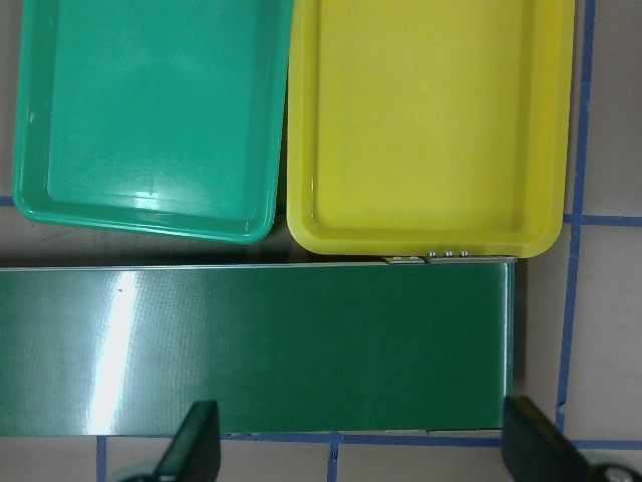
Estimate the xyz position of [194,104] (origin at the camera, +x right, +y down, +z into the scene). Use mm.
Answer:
(-132, -131, 459)

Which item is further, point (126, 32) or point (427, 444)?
point (427, 444)

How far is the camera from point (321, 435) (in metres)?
0.488

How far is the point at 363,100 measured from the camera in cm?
46.1

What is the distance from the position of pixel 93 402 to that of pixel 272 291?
18.8 cm

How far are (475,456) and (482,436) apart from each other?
23 millimetres

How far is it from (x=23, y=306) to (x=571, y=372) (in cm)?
53.5

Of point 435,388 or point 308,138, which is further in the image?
point 308,138

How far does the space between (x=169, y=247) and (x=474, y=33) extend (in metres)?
0.373

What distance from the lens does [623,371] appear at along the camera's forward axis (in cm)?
48.7

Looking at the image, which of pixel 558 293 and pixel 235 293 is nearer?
pixel 235 293

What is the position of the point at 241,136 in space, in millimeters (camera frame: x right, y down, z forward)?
(-85, -101, 462)

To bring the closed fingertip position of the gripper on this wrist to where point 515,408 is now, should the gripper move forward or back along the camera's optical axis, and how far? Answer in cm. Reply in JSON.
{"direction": "back", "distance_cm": 2.3}

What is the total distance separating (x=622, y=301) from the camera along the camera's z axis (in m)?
0.481

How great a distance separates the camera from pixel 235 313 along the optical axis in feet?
1.335

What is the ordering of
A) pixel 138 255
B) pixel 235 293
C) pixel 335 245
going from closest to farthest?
pixel 235 293, pixel 335 245, pixel 138 255

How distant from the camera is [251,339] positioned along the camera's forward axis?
40.9 cm

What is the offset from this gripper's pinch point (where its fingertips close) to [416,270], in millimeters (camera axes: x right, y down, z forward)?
(68, -31, 246)

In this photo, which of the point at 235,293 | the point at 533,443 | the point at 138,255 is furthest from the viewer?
the point at 138,255

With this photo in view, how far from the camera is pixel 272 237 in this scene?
47.4 centimetres

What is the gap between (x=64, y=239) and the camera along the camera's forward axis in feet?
1.547

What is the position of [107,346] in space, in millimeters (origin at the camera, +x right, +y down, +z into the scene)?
(-193, 96, 408)

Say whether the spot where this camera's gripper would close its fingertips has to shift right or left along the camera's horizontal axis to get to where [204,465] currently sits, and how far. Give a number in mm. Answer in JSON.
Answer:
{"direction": "left", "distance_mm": 45}

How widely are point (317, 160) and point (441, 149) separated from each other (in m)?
0.125

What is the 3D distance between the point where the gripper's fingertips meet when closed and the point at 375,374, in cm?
26.1

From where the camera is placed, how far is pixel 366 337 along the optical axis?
16.11 inches

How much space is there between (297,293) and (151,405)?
16.4 centimetres
